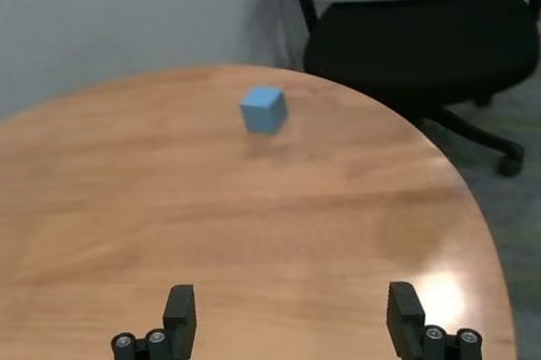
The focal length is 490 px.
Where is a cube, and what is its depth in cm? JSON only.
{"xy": [264, 108], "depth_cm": 42.9}
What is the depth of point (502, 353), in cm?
25.7
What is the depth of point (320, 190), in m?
0.378
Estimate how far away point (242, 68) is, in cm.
55.1
